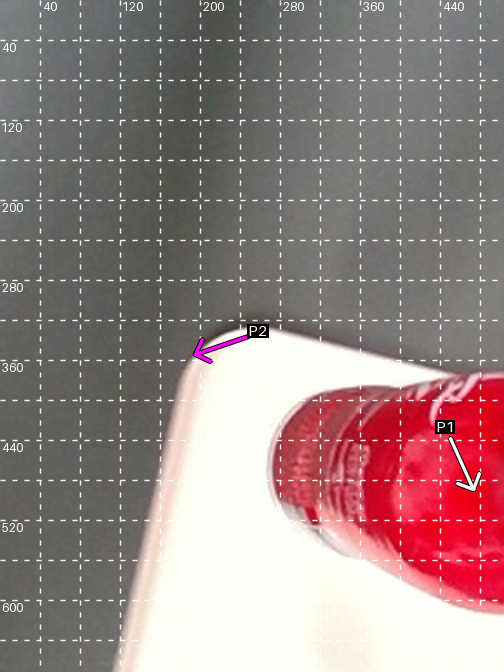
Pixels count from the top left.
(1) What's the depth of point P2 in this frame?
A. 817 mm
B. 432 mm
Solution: B
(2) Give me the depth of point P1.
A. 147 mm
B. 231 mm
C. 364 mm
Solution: A
